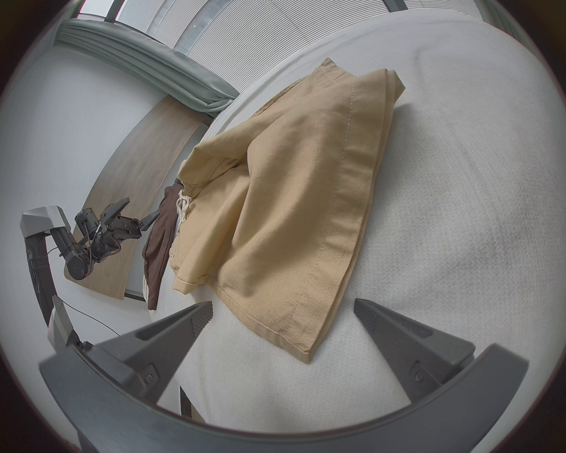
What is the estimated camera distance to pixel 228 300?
13.8 centimetres

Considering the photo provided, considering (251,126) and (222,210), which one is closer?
(251,126)

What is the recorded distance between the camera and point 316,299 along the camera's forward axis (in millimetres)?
87

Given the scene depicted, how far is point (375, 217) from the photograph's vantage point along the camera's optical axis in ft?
0.27

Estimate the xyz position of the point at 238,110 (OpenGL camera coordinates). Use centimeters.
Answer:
(-16.2, 42.8, -46.8)

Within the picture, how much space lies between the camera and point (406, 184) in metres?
0.07

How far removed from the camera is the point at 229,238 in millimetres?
162

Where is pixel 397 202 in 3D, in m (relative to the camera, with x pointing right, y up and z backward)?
(0.066, 0.014, -0.074)

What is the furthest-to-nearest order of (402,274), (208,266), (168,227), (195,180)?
(168,227) > (195,180) > (208,266) > (402,274)

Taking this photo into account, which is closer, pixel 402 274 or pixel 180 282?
pixel 402 274

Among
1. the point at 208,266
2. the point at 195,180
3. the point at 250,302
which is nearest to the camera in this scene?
the point at 250,302

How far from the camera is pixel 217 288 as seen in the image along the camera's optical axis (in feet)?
0.50

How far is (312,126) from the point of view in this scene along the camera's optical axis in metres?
0.08

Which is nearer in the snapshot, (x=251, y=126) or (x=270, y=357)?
(x=270, y=357)

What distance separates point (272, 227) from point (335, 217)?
41 mm

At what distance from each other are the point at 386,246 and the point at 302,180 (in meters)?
0.06

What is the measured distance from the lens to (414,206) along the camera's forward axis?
0.07m

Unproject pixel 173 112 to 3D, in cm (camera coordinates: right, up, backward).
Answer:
(-84.2, 88.7, -84.6)

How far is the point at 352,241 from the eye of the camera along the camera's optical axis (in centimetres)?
8.4

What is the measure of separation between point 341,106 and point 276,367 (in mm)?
172

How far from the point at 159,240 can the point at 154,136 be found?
89.6 cm

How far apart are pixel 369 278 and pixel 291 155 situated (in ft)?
0.29

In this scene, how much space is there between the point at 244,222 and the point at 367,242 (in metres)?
0.09
